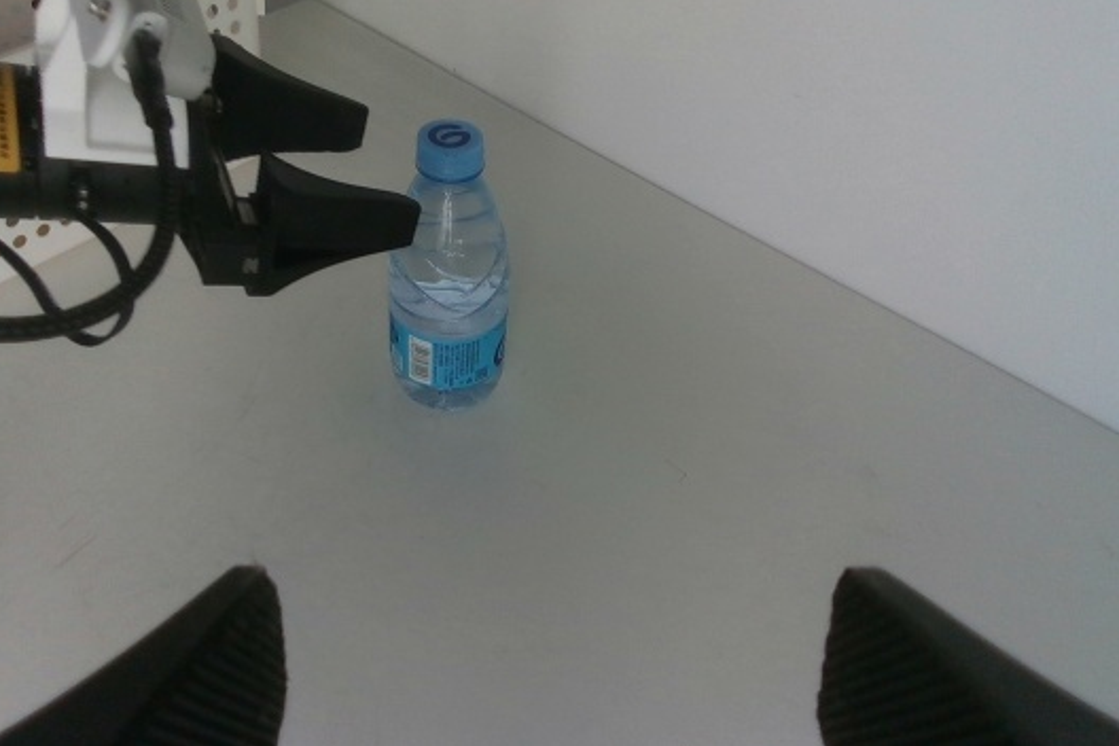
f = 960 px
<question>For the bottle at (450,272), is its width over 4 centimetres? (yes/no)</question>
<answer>yes</answer>
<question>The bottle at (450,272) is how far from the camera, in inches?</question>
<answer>It's roughly 18.9 inches from the lens.</answer>
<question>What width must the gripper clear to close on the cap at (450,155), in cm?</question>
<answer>Just about 3.1 centimetres.</answer>
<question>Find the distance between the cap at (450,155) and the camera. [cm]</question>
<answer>44.2 centimetres, roughly.</answer>
